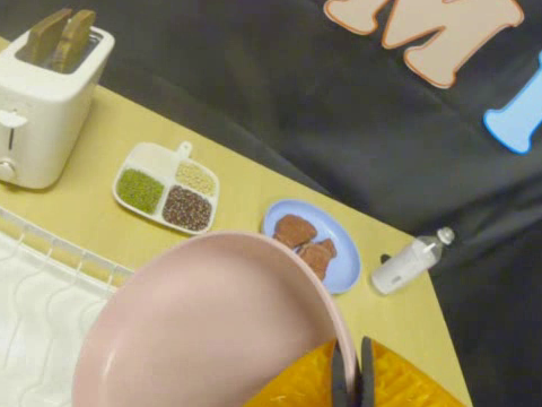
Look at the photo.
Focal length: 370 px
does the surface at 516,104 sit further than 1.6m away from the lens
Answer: no
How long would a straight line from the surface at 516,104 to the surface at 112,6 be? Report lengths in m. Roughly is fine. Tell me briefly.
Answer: roughly 1.00m
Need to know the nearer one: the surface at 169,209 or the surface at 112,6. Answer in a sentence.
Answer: The surface at 169,209 is closer.
